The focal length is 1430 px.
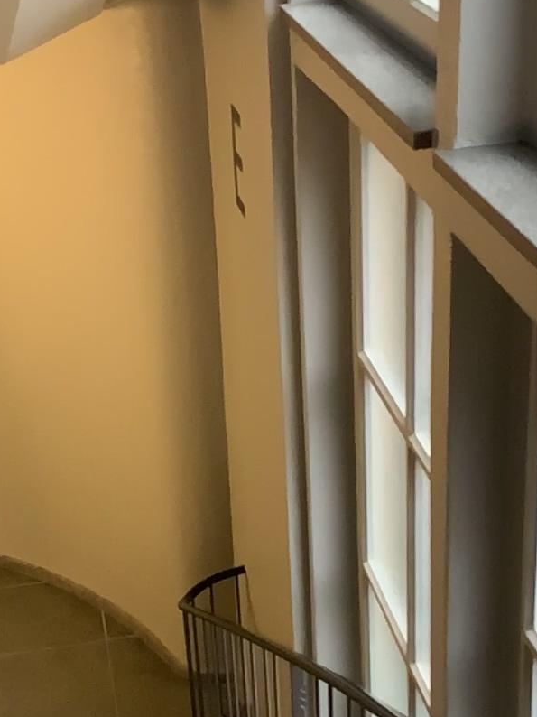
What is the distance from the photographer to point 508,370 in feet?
10.5

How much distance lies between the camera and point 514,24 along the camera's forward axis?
289 cm

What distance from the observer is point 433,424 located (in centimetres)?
378

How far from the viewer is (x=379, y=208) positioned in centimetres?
417

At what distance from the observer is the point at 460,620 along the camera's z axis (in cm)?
358

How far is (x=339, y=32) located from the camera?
429cm

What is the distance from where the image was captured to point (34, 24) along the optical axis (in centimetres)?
483

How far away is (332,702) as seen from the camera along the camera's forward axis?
427cm
